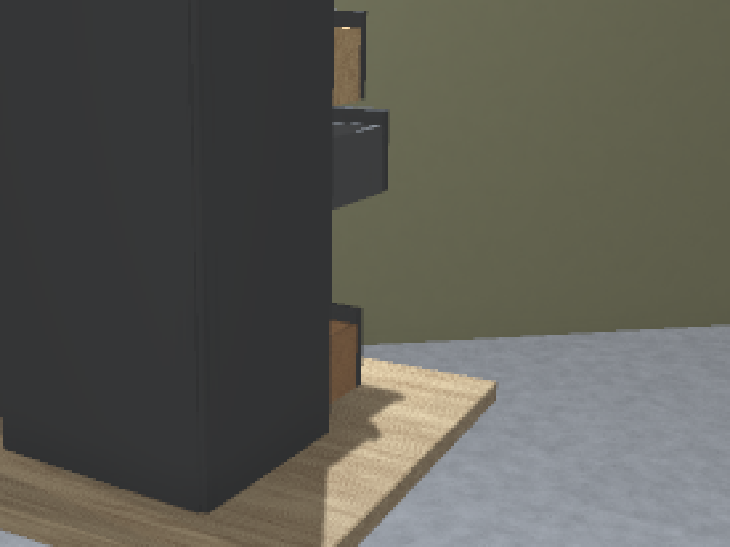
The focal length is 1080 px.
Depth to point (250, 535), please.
~110.8 cm

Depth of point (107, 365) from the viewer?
~116.3 cm

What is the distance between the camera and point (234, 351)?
~114.8 cm

